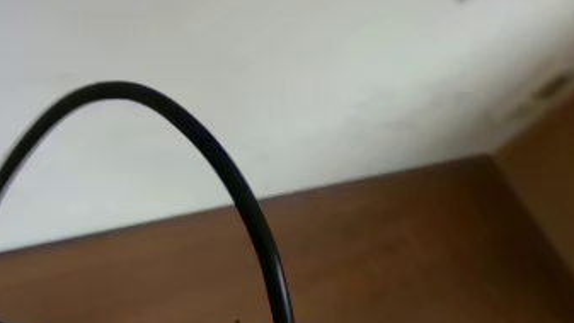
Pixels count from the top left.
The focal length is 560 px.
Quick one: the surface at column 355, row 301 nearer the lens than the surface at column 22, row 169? no
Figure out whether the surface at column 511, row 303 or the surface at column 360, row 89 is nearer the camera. surface at column 360, row 89
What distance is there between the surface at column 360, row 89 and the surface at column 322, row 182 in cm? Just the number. 21.6
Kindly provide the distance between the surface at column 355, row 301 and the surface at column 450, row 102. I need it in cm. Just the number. 28.1
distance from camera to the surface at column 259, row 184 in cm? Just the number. 63.3
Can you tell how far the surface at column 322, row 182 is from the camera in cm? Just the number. 73.5
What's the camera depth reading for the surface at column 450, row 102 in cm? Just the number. 71.0
